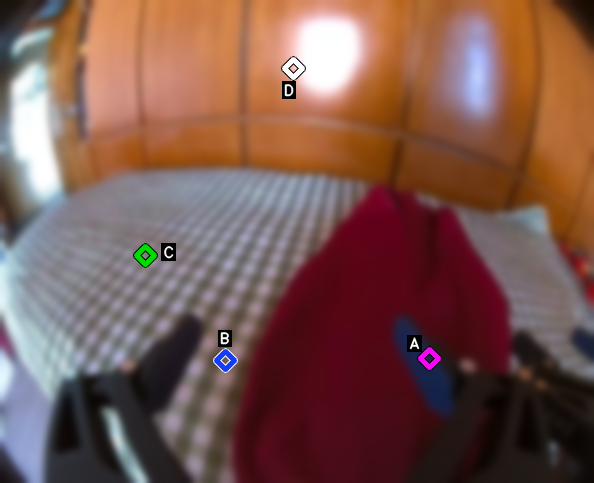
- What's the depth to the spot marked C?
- It's roughly 31.3 cm from the lens.
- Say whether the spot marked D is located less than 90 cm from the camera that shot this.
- yes
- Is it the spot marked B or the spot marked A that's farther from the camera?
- the spot marked B
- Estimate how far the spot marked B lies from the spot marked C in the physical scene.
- My estimate is 22.4 cm.
